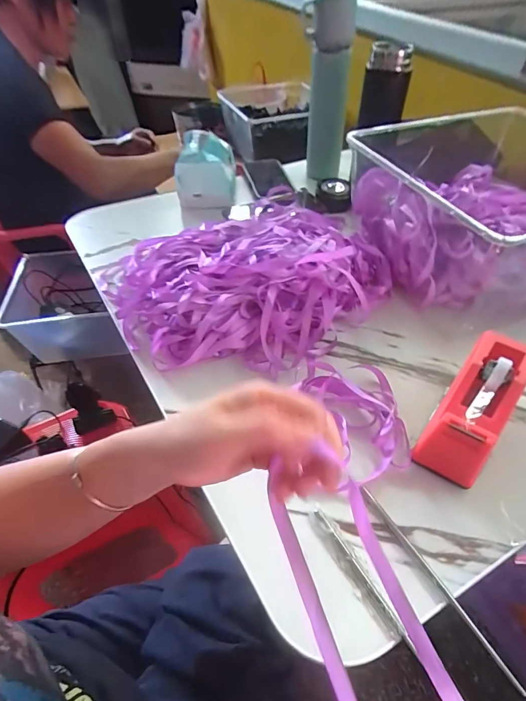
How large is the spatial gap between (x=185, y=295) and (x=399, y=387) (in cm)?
27.5

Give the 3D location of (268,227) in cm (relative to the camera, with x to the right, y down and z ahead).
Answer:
(1.0, -15.4, 56.2)

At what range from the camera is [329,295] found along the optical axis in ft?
1.520

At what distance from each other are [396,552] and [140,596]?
12.58 inches

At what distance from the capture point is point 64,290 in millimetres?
1094

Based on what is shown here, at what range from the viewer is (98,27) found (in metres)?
1.353

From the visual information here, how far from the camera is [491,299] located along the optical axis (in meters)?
0.493

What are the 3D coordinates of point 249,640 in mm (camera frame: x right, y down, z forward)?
(-13, 268, 290)

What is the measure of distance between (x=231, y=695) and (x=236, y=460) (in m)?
0.251

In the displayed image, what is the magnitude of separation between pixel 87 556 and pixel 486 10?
6.520 ft

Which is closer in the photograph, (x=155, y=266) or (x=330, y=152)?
(x=155, y=266)

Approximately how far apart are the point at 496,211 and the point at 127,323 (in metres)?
0.486

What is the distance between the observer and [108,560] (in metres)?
0.861

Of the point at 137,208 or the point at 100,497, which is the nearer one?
the point at 100,497

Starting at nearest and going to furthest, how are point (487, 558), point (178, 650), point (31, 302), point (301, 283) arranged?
point (487, 558)
point (178, 650)
point (301, 283)
point (31, 302)

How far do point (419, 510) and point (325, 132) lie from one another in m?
0.767

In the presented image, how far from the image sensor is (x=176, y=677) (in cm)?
29.2

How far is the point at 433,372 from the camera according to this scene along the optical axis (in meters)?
0.430

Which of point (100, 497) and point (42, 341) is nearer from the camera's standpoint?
point (100, 497)

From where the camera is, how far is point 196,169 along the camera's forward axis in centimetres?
70.7

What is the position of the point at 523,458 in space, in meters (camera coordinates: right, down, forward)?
(0.260, 0.112, 0.343)

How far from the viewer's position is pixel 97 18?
51.54 inches

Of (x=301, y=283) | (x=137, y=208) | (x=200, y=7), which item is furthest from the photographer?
(x=200, y=7)
